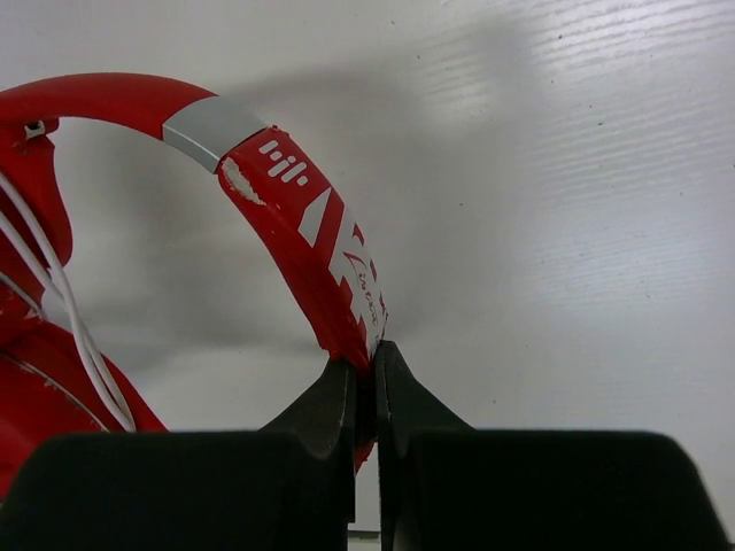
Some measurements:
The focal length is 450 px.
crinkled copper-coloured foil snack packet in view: no
